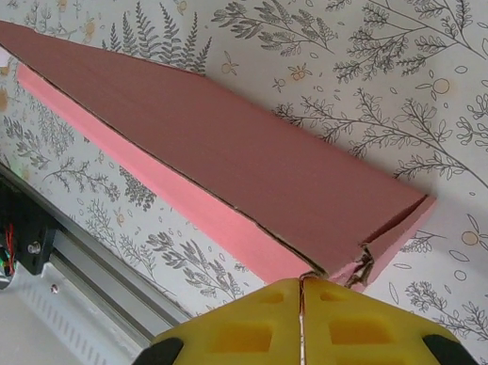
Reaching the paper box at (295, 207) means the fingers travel 0 centimeters to the left, 0 centimeters up and 3 centimeters forward.
